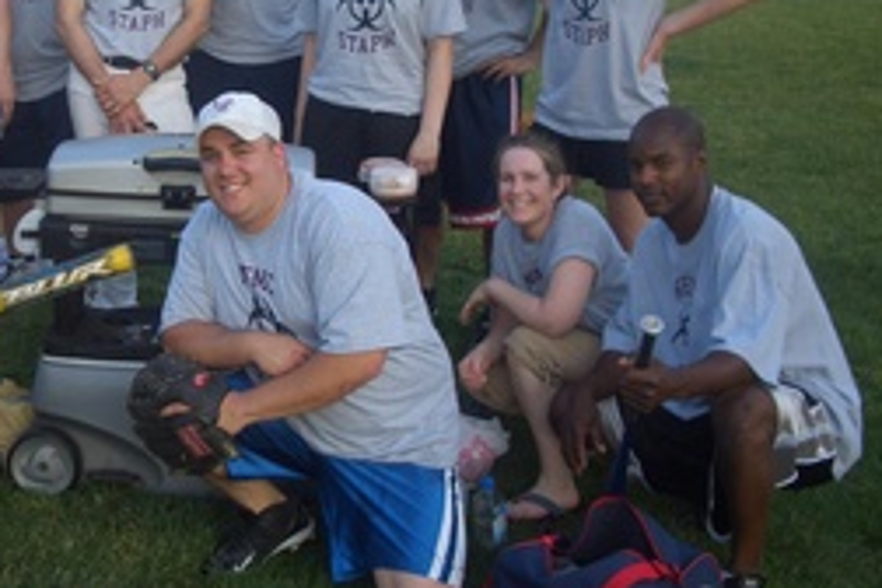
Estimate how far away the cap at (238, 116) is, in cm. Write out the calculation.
Opposite edges: (197, 115), (280, 120)
Physical span ≈ 16.9 cm
Span in pixels = √((280 − 197)² + (120 − 115)²) = 83 px
Focal length ≈ 1380 px
Depth = focal length × physical span ÷ span in pixels = 1380 × 16.9 ÷ 83 = 281.0 cm
